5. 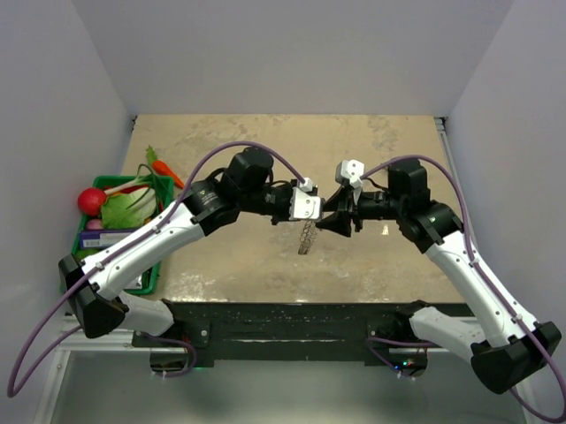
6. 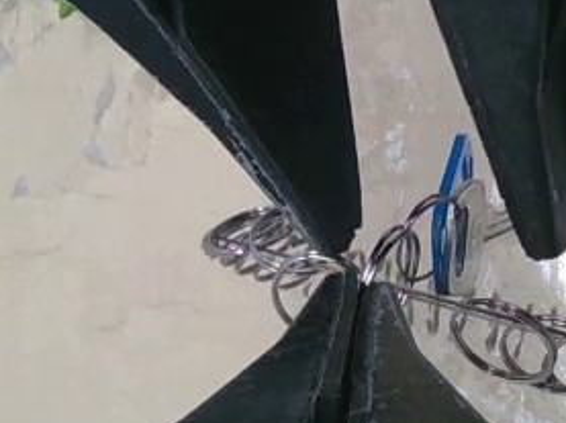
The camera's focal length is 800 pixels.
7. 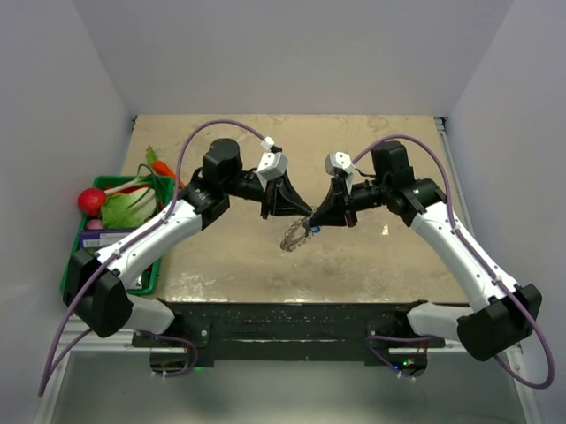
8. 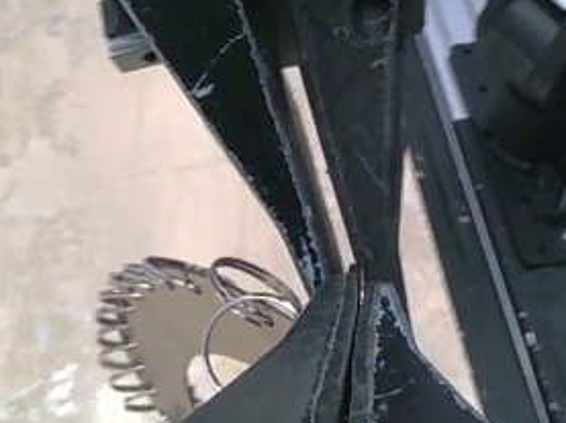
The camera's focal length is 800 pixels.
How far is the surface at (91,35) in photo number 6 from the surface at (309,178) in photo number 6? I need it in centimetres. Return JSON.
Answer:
{"answer_cm": 49.0}
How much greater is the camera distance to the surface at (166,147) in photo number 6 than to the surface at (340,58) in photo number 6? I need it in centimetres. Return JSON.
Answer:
{"answer_cm": 38.8}
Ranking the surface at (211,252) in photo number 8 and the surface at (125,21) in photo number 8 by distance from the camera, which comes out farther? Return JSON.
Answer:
{"answer": "surface at (211,252) in photo number 8"}
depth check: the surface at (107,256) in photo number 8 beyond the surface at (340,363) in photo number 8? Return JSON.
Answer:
{"answer": true}
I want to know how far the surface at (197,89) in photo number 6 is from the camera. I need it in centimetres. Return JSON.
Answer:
{"answer_cm": 13.3}
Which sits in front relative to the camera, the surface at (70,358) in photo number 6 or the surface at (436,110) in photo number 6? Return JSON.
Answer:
{"answer": "surface at (436,110) in photo number 6"}
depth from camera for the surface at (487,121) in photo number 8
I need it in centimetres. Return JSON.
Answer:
{"answer_cm": 54.9}
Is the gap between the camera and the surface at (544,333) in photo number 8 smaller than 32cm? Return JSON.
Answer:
{"answer": false}
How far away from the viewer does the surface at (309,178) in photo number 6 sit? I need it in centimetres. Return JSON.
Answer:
{"answer_cm": 15.0}
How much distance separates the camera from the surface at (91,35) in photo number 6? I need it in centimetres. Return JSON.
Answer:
{"answer_cm": 60.2}
